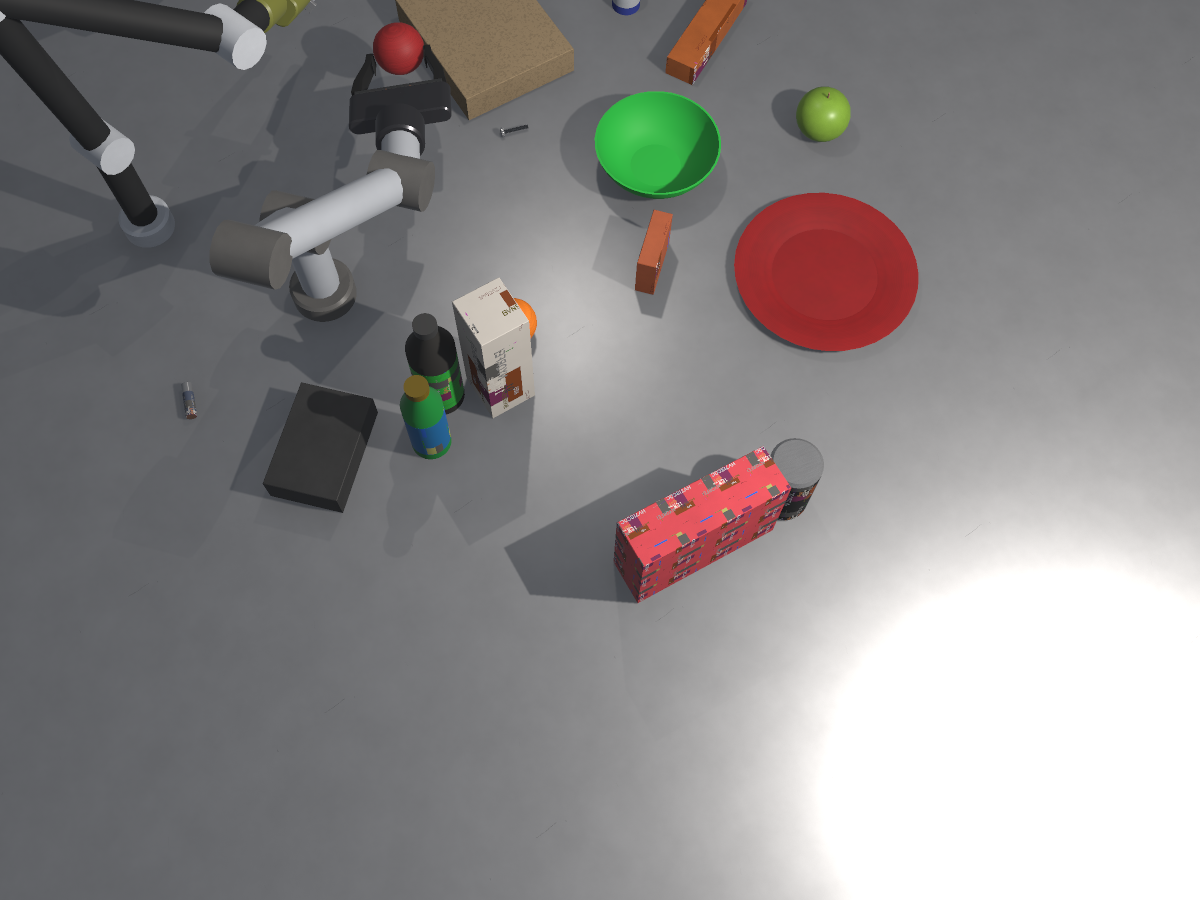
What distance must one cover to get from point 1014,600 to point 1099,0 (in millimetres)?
1022

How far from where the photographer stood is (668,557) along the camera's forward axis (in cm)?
138.4

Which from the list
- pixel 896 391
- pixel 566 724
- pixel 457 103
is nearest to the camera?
pixel 566 724

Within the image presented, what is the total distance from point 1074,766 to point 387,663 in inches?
32.93

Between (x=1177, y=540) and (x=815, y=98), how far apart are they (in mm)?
783

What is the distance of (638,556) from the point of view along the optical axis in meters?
1.37

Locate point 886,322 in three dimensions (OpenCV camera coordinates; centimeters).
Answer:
(39.5, -17.6, 165.0)

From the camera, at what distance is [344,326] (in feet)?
5.41

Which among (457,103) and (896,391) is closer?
(896,391)

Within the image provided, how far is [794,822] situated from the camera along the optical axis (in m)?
1.40

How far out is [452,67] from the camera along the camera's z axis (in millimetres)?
1768

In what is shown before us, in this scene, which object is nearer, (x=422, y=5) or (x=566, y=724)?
(x=566, y=724)

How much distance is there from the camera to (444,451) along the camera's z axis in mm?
1569

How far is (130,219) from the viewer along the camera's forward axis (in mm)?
1657

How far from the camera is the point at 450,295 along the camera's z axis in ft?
5.48

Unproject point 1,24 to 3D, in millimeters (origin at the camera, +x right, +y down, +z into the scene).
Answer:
(-640, -455, 1280)

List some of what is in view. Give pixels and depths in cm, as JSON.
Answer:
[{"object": "battery", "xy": [189, 400], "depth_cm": 158.6}, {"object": "bottle", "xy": [435, 360], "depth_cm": 146.9}]

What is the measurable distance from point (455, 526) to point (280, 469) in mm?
232
